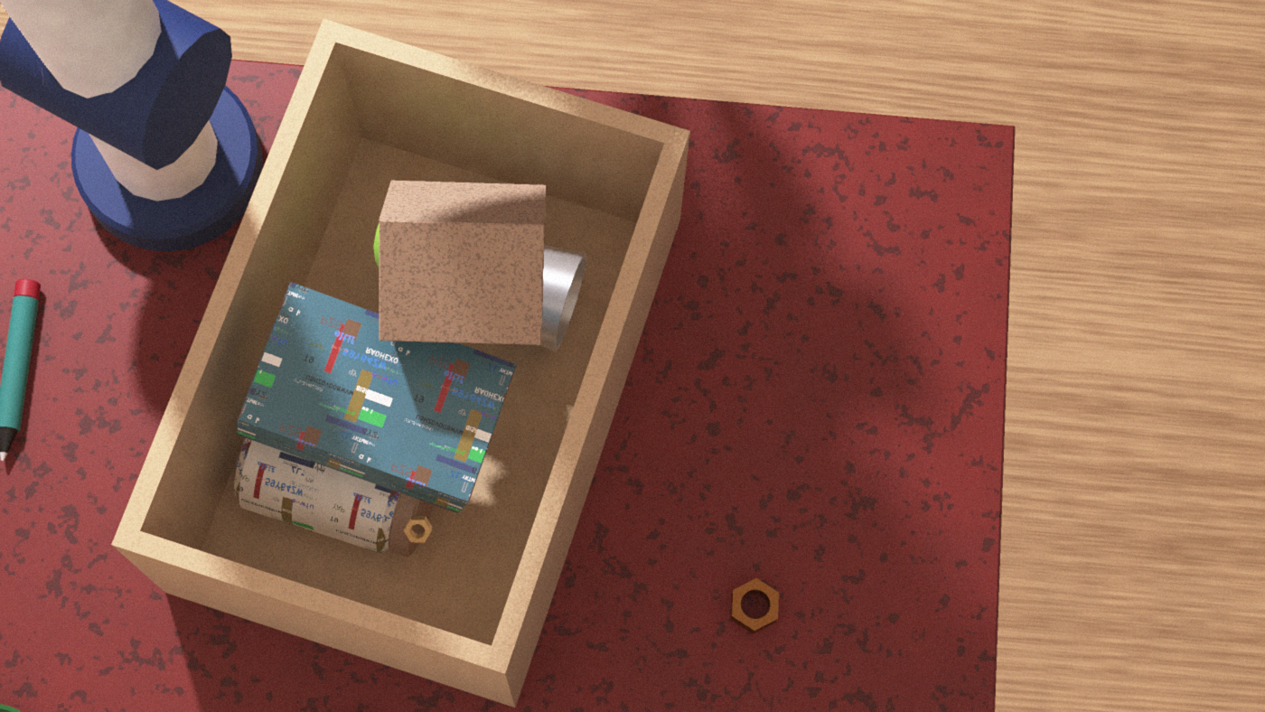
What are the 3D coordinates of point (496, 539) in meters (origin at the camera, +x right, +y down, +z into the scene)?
(-0.096, 0.130, 1.474)

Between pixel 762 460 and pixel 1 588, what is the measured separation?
1.790ft

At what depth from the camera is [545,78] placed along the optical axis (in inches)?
101.36

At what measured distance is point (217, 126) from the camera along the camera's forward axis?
1526 millimetres

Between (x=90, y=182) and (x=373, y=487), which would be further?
(x=90, y=182)

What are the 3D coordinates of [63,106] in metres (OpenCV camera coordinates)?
(-0.368, -0.162, 1.344)

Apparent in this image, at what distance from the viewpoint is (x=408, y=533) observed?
4.579 ft

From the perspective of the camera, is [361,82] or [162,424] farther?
[361,82]

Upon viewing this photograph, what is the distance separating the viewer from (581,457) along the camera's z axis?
1340 mm

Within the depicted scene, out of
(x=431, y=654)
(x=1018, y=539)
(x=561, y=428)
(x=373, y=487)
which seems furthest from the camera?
(x=1018, y=539)

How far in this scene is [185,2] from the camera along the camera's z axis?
259.6 centimetres

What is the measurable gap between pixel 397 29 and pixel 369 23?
3.6 cm

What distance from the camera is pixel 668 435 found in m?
1.50

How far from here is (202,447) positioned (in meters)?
1.39

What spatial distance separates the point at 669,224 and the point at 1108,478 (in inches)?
44.74

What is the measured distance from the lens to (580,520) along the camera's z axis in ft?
4.86

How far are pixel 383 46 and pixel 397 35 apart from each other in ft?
3.97
